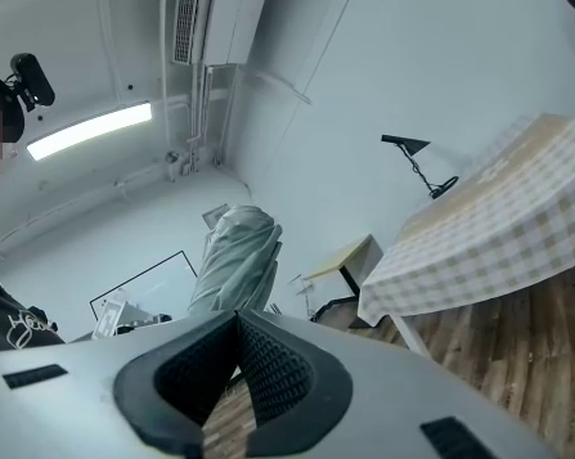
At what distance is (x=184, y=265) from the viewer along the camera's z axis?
1727 mm

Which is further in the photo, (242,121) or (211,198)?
(211,198)

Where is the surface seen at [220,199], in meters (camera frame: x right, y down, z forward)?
(-0.931, -0.416, 2.605)

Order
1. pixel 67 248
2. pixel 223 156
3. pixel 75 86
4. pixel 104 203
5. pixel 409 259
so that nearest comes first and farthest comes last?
pixel 409 259 → pixel 75 86 → pixel 67 248 → pixel 104 203 → pixel 223 156

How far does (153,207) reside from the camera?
2112mm

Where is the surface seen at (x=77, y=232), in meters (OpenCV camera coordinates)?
(-2.477, 0.088, 1.508)

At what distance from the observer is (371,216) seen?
1.699 m

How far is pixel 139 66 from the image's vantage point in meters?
1.118

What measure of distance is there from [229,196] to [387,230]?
80.35 inches

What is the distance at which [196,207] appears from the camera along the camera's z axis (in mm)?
2400

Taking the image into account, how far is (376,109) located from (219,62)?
1.330 m

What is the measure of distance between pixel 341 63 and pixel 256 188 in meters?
1.860

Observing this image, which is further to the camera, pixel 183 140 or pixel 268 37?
pixel 183 140

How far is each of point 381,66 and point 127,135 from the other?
8.071 feet

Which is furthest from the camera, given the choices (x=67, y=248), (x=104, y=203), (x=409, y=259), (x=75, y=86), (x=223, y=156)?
(x=223, y=156)

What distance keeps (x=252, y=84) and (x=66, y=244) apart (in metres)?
2.897

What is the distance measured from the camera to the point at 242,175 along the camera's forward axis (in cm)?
278.6

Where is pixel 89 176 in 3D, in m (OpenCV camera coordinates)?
(-2.342, -0.614, 1.530)

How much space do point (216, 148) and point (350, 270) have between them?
7.929 ft

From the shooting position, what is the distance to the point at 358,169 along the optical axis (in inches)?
61.46

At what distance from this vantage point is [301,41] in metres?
1.200

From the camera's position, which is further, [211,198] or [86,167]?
[211,198]

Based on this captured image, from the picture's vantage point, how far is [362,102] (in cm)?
124.3
